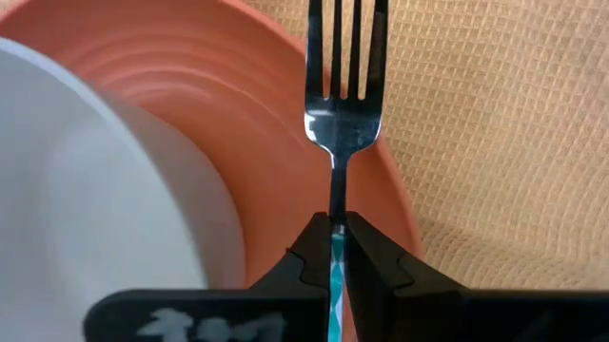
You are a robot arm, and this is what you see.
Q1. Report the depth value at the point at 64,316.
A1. Estimated at 16.3 centimetres.

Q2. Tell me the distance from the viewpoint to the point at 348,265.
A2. The depth is 8.8 centimetres.

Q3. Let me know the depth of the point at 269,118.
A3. About 12.6 centimetres.

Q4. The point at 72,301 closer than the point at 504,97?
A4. no

